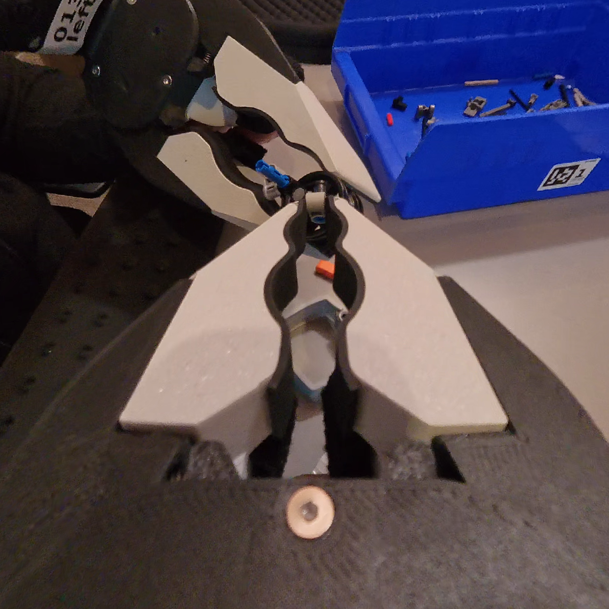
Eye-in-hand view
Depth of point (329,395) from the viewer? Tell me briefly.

About 9.8 in.

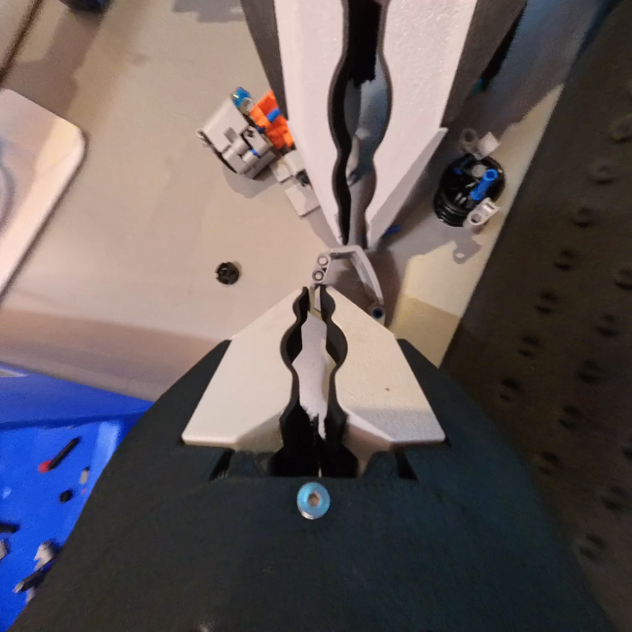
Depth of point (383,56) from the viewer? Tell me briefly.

About 3.5 in.

